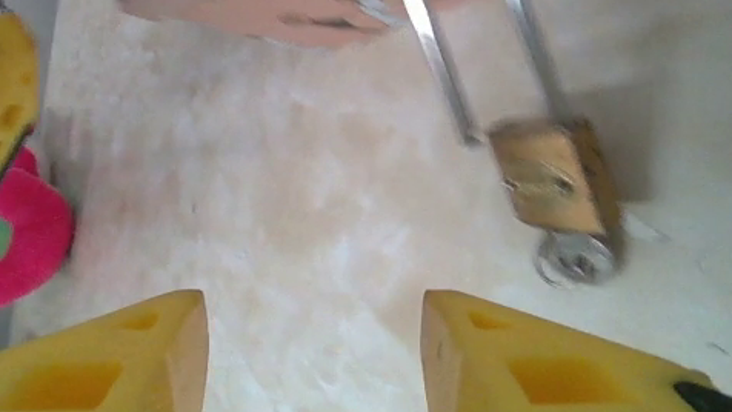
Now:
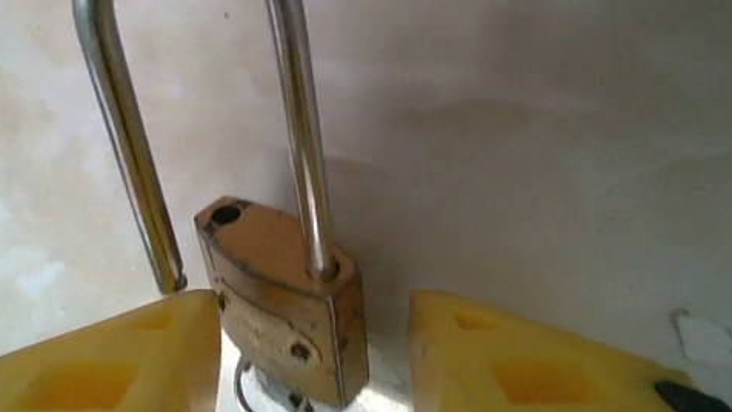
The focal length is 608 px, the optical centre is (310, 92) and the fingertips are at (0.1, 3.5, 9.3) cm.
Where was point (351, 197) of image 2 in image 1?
[600, 112]
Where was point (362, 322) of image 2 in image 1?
[602, 162]
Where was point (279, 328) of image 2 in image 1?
[542, 174]
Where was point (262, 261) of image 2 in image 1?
[521, 135]
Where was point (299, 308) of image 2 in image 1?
[546, 145]
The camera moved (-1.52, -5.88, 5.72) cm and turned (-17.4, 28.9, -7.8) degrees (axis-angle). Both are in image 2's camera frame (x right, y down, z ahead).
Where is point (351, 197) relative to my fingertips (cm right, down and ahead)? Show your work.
In image 1: (600, 112)
Lens distortion: small
Corrected for the turn = (600, 112) rotated by (17.4, -28.9, 7.8) degrees = (283, -56)
Shift in y = -56 − 197 = -253 px
Pixels from centre = -56 − 92 = -148 px
Depth = (focal length × move down − pixels from centre × move ahead) / shift = (608 × (-5.88) − (-148) × 5.72) / (-253) = (-3575.04 − (-846.56)) / (-253) = -2728.48 / (-253) = 10.8 cm
Right of the camera = (x − centre x) × depth / focal length = (351 − 310) × 10.8 / 608 = 0.7 cm
Down from the camera = (y − centre y) × depth / focal length = (197 − 92) × 10.8 / 608 = 1.9 cm
From the fingertips = (right, down, depth) − fingertips = (0.7, 1.9, 10.8) − (0.1, 3.5, 9.3) = (0.6, -1.6, 1.5) cm
Between the fingers? no
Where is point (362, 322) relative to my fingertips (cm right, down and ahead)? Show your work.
In image 1: (602, 162)
Lens distortion: small
Corrected for the turn = (602, 162) rotated by (17.4, -28.9, 7.8) degrees = (276, -10)
Shift in y = -10 − 322 = -332 px
Pixels from centre = -10 − 92 = -102 px
Depth = (focal length × move down − pixels from centre × move ahead) / shift = (608 × (-5.88) − (-102) × 5.72) / (-332) = (-3575.04 − (-583.44)) / (-332) = -2991.6 / (-332) = 9.0 cm
Right of the camera = (x − centre x) × depth / focal length = (362 − 310) × 9.0 / 608 = 0.8 cm
Down from the camera = (y − centre y) × depth / focal length = (322 − 92) × 9.0 / 608 = 3.4 cm
From the fingertips = (right, down, depth) − fingertips = (0.8, 3.4, 9.0) − (0.1, 3.5, 9.3) = (0.7, -0.1, -0.3) cm
Between the fingers? yes
